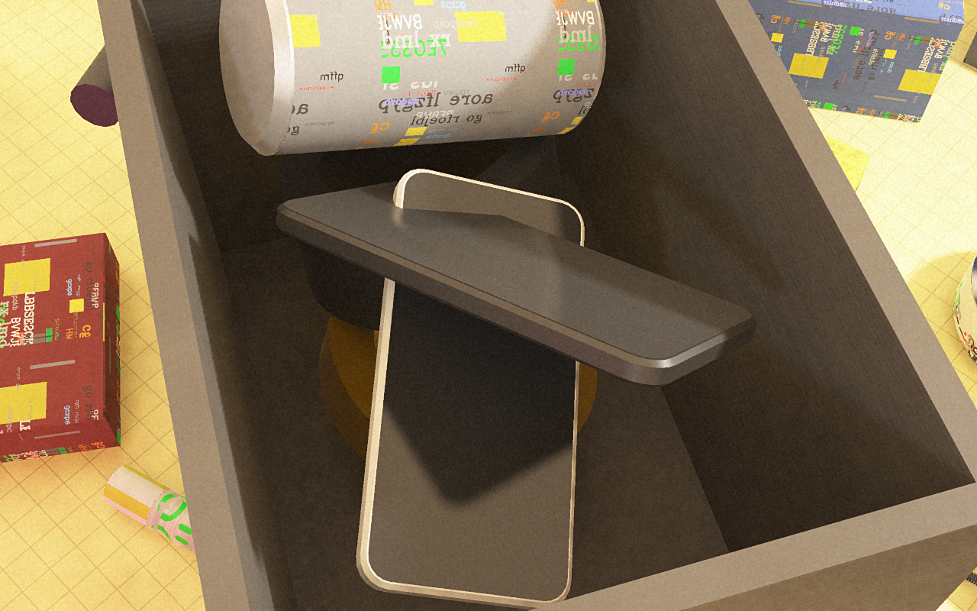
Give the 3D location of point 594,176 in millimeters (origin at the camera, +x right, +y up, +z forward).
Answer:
(51, 61, 598)

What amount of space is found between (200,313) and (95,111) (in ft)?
0.600

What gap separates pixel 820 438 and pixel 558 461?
3.34 inches

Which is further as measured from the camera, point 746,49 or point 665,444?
point 665,444

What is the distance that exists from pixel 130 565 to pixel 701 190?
0.284 metres

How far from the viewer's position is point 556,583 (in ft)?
1.276

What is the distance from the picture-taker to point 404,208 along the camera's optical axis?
0.415m

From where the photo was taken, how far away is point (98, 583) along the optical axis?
527 mm

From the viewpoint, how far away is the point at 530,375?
410 mm

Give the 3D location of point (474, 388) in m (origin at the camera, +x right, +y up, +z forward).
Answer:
(-0.005, -0.026, 0.402)

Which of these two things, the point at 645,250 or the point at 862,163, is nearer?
the point at 645,250

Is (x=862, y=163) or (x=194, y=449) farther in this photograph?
(x=862, y=163)

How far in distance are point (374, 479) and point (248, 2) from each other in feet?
0.515

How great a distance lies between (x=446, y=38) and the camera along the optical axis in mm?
410

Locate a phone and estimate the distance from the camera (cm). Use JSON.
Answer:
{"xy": [527, 283], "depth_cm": 36.7}

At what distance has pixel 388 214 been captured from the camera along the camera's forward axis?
406 mm

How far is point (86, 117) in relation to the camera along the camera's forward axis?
0.522 meters

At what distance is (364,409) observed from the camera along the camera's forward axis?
472 millimetres
